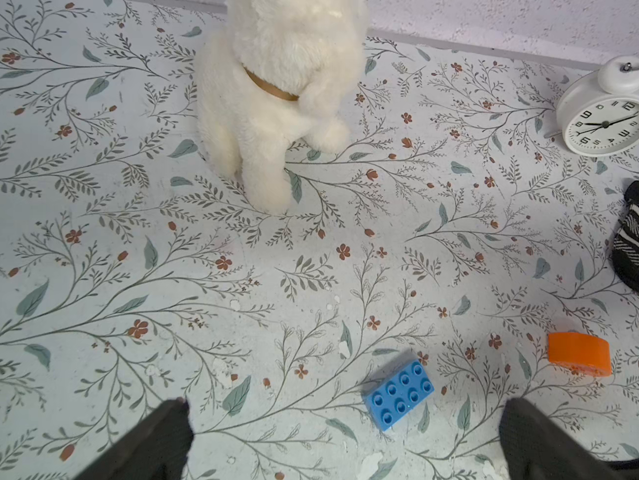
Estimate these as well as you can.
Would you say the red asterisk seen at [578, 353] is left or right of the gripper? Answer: right
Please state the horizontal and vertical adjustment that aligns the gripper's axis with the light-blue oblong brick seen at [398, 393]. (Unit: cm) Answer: right by 4.2; down by 18.5
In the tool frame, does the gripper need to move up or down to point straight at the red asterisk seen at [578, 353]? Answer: down
